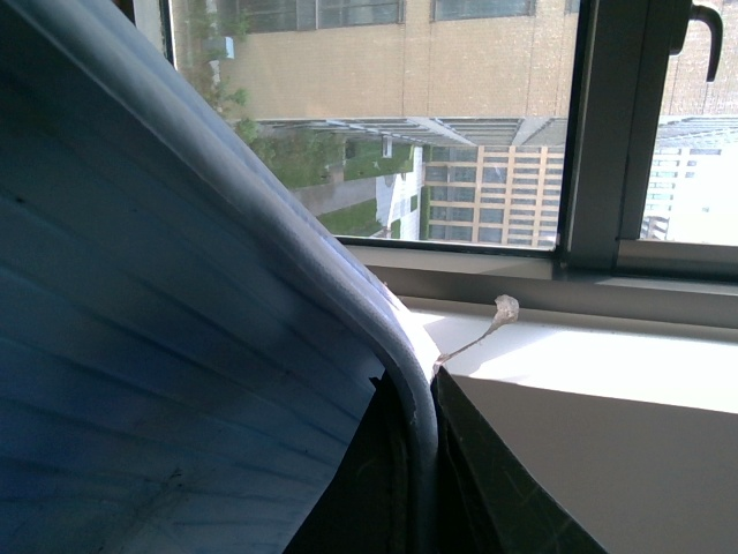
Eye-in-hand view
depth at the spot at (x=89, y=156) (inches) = 2.6
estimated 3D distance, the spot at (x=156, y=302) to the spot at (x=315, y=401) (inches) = 1.7
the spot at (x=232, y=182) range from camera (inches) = 2.5
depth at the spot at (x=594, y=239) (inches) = 25.7
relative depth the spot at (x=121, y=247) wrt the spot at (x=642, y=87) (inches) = -19.3
